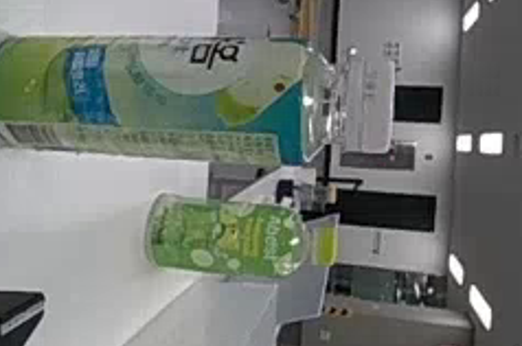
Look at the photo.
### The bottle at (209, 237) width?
5.4 cm

